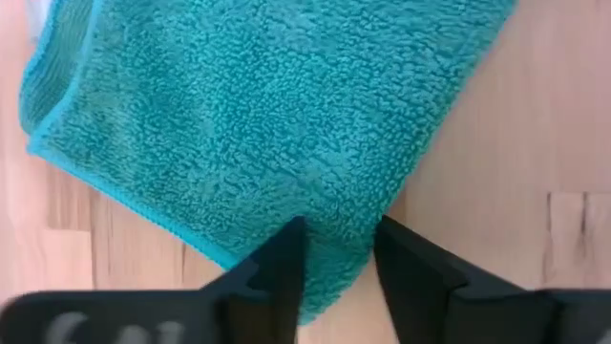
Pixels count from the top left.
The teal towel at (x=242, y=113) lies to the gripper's left.
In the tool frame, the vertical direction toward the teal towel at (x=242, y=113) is up.
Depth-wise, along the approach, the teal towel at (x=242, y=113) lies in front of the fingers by 0.010 m.
